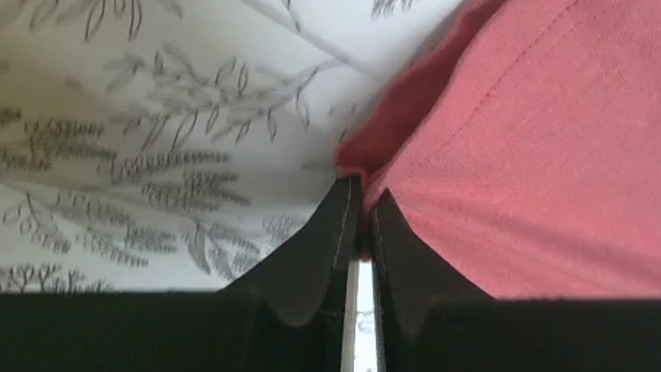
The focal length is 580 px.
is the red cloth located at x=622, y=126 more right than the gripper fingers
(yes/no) Yes
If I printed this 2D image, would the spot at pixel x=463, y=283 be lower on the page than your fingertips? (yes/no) Yes
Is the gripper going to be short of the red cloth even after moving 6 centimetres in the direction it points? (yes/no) No
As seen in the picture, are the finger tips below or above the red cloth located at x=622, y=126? Below
